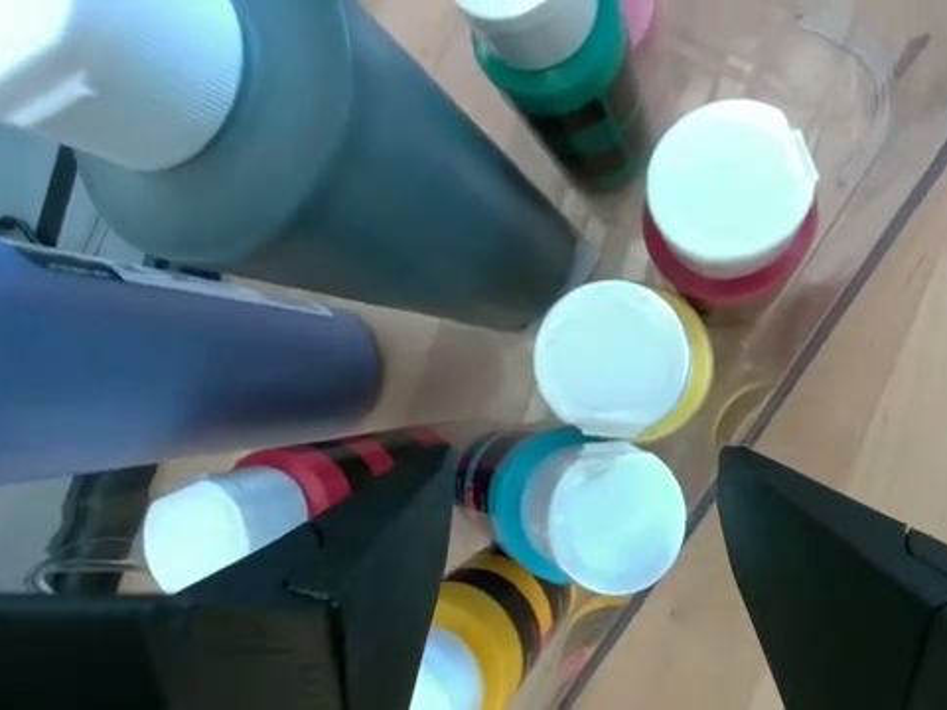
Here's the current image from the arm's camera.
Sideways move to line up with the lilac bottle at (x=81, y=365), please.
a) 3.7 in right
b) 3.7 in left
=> b
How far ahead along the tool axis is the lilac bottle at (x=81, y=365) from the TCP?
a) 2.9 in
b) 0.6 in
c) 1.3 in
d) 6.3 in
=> b
